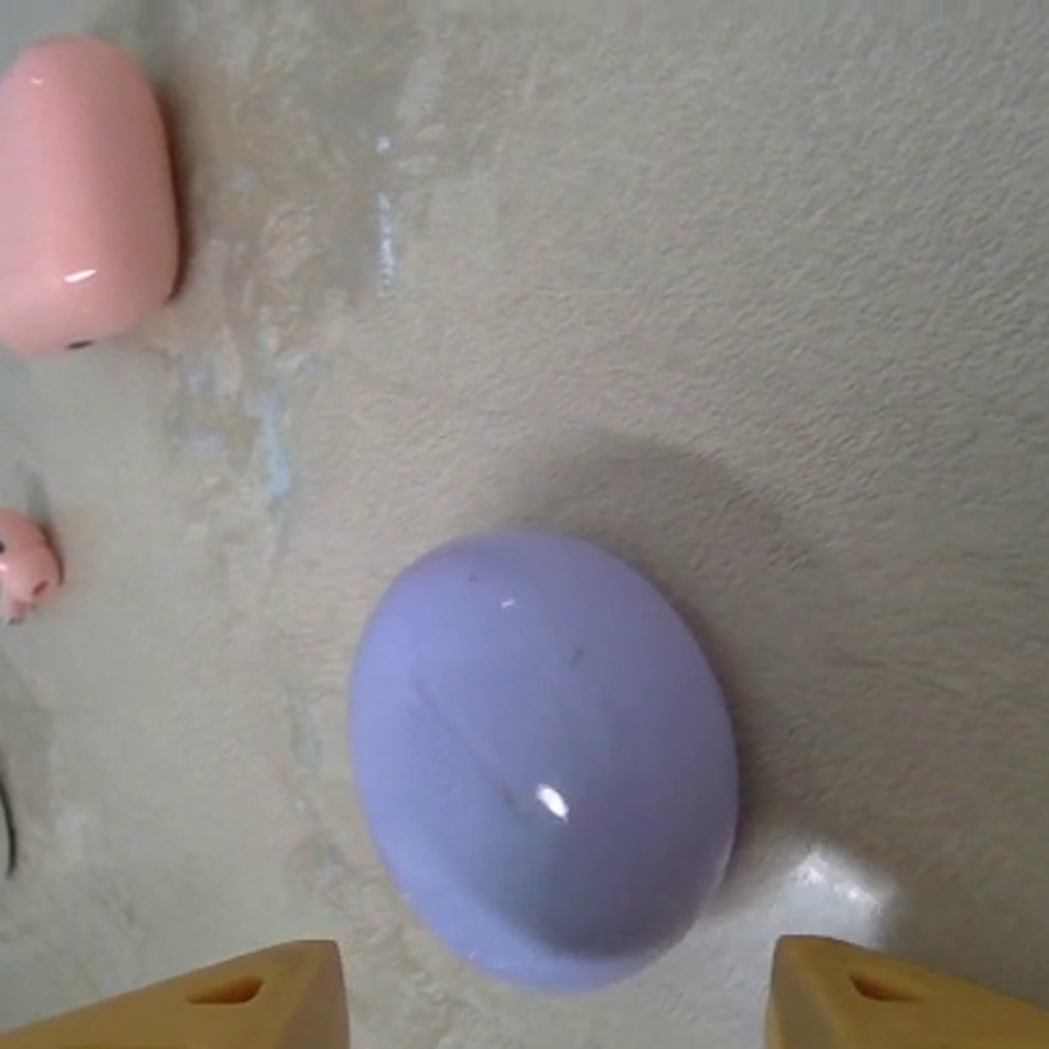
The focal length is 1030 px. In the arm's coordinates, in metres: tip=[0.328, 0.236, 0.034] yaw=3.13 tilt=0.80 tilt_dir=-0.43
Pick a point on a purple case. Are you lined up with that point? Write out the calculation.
Purple case: at (541, 759)
Spot straight below the gripper: (608, 959)
Error right in the image ≈ -0.007 m
Error up in the image ≈ 0.020 m
Image right, in the arm's axes = (cos(yaw), sin(yaw)) = (cos(3.13), sin(3.13)) = (-1.000, 0.012)
Image up, in the arm's axes = (-sin(yaw), cos(yaw)) = (-0.012, -1.000)
Move = error right × image right + error up × image up = -0.007 × (-1.000, 0.012) + 0.020 × (-0.012, -1.000) = (0.007, -0.020) m
New position = tip + move = (0.328, 0.236) + (0.007, -0.020) = (0.335, 0.216) m
Length of the move = √(0.007² + (-0.020)²) = 0.021 m
Lined up (within 0.02 m)? 0.021 ≥ 0.02, so no
